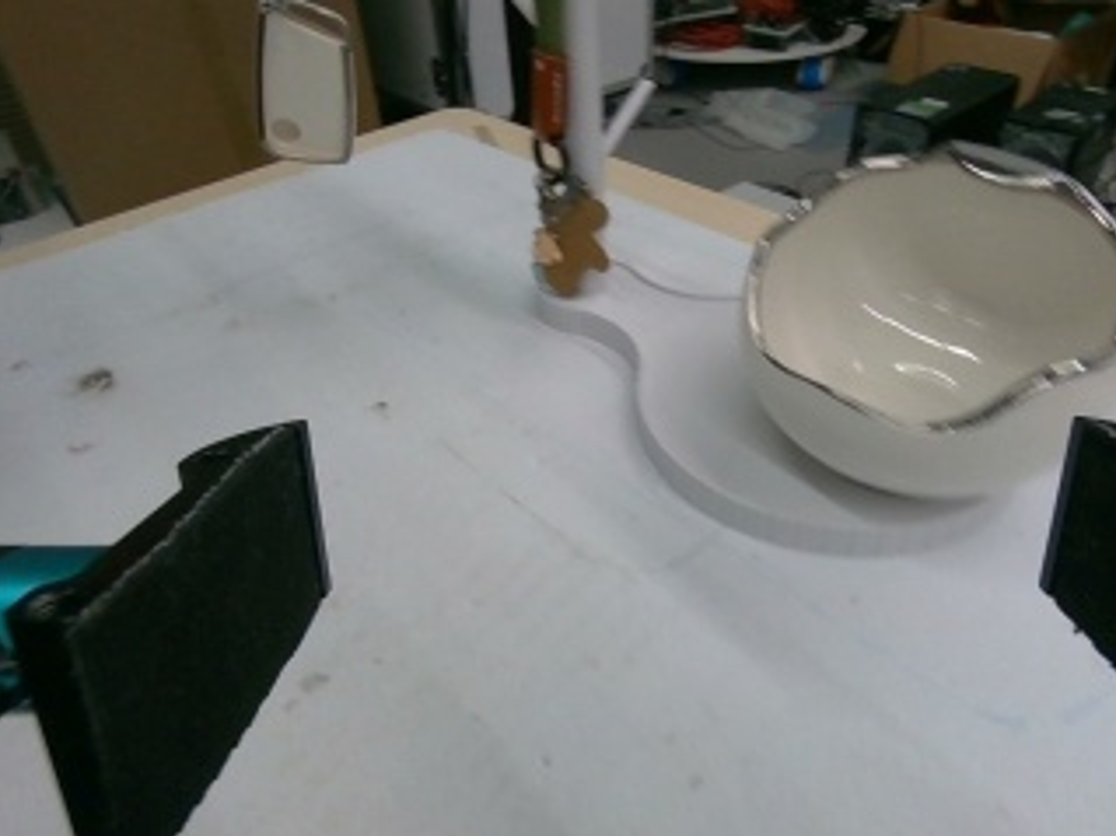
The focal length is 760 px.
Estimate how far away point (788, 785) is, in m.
0.218
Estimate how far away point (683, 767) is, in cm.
22.4
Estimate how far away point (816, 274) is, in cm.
31.3
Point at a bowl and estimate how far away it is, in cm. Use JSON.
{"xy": [942, 330], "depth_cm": 31.7}
